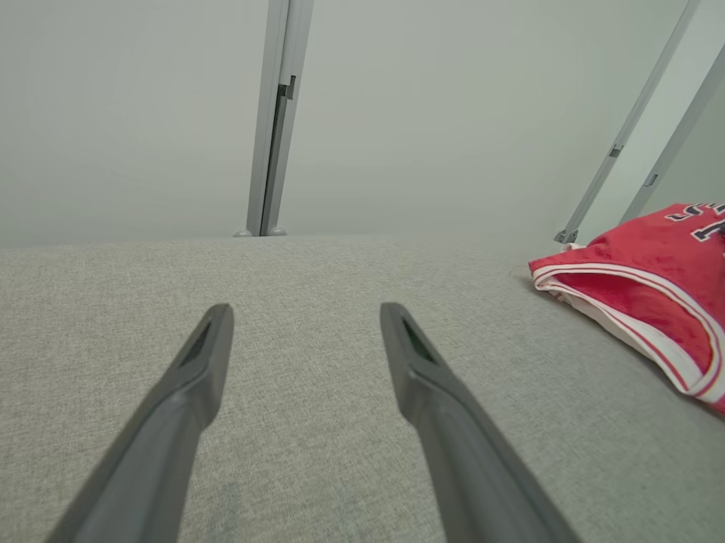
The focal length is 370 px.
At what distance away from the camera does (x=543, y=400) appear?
0.793 ft

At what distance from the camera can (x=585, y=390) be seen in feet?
0.863

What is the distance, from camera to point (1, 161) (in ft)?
1.355

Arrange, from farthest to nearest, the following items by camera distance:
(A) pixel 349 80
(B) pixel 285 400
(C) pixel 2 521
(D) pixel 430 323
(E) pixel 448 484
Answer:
(A) pixel 349 80, (D) pixel 430 323, (B) pixel 285 400, (C) pixel 2 521, (E) pixel 448 484

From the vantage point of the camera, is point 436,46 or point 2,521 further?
point 436,46

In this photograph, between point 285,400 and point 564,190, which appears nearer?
point 285,400

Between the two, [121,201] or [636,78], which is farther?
[636,78]

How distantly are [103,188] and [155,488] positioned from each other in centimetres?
58.0

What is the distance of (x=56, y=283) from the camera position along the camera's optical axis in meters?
0.226

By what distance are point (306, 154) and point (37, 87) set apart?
1.296 ft

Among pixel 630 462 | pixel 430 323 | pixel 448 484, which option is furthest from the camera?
pixel 430 323

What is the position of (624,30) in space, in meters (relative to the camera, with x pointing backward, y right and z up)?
(-0.876, 0.574, 0.530)

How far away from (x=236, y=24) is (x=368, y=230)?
0.452 metres

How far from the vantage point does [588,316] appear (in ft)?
1.194

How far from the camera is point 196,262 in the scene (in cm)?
29.1

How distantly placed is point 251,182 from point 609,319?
1.726 ft

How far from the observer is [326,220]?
29.97 inches

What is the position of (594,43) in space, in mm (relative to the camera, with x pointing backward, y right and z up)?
(-856, 496, 491)

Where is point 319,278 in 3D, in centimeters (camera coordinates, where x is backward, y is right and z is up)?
(-30.8, -3.6, -0.5)

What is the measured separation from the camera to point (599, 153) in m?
1.069

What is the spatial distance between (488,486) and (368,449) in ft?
0.426

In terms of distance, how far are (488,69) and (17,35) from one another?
75.4 cm

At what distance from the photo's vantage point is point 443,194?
882mm
